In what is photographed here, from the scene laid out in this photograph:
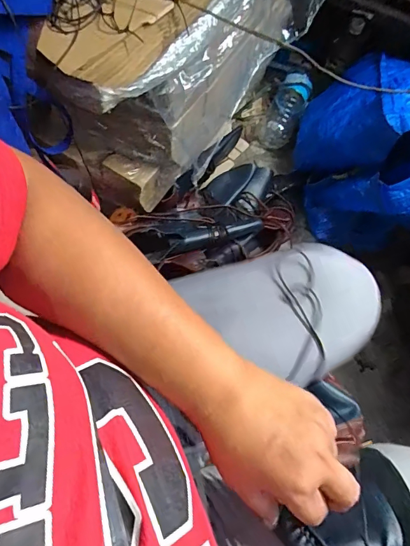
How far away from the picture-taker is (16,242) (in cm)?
24.5

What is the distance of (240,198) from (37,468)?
74.0 cm

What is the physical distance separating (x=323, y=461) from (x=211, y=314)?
0.140m

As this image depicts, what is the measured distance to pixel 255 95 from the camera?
98.1 cm

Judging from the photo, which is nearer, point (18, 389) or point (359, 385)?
point (18, 389)

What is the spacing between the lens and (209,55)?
0.539 meters

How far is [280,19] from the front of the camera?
2.453ft

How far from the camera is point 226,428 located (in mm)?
263

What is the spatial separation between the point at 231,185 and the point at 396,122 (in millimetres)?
317

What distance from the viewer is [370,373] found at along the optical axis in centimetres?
77.4

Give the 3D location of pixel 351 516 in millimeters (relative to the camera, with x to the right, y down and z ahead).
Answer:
(110, 183, 298)

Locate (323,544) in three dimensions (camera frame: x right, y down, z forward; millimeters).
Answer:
(85, 193, 283)

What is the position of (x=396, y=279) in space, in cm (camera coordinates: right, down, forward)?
(38.8, 1.2, 80.5)

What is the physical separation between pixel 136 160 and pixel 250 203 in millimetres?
275

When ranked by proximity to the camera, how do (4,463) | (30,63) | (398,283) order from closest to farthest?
(4,463)
(30,63)
(398,283)

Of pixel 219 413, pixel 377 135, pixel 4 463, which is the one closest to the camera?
pixel 4 463

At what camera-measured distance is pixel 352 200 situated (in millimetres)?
709

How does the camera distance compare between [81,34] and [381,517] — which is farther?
[81,34]

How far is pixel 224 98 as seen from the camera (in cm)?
69.2

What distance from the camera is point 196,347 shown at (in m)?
0.267

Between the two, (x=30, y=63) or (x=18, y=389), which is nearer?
(x=18, y=389)

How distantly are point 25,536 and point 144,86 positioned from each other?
0.467 metres

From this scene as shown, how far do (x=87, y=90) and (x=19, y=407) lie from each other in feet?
1.317
